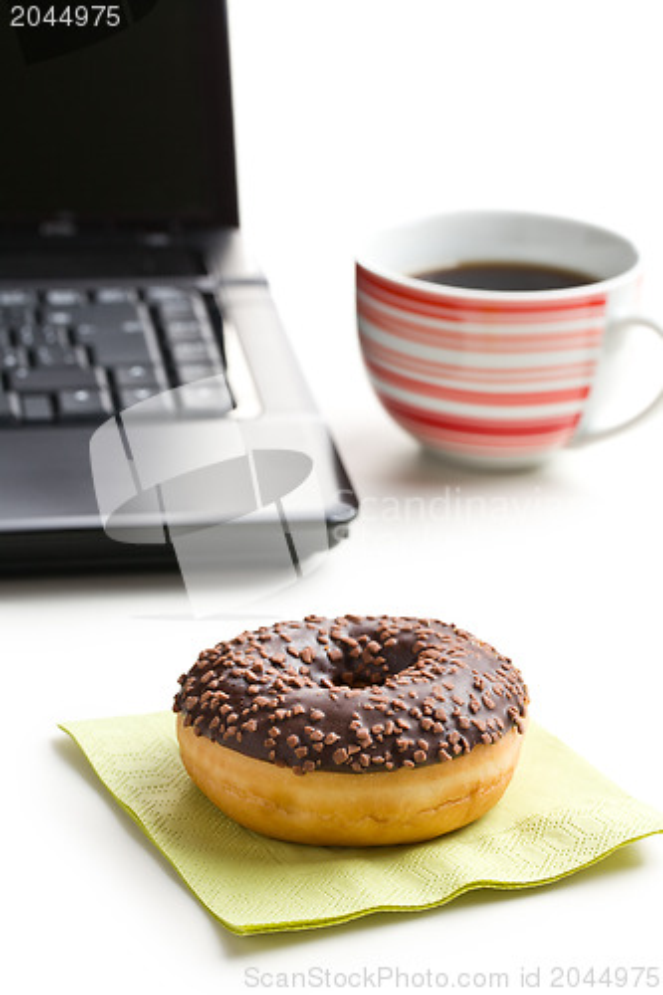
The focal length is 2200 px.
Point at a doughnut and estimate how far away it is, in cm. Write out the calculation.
Position in the image: (353, 727)
Edge pixels: (178, 731), (524, 727)
Size in the image = √((524 − 178)² + (731 − 727)²) = 346 px
Real size ≈ 8.9 cm
Distance from the camera = focal length × real size / size in the image = 2200 × 8.9 / 346 = 56.6 cm
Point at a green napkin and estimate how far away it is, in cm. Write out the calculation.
Position in the image: (359, 880)
Edge pixels: (114, 796), (652, 832)
Size in the image = √((652 − 114)² + (832 − 796)²) = 539 px
Real size ≈ 13.7 cm
Distance from the camera = focal length × real size / size in the image = 2200 × 13.7 / 539 = 55.9 cm
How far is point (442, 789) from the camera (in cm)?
55.7
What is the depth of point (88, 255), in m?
0.810
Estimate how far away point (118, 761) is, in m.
0.586
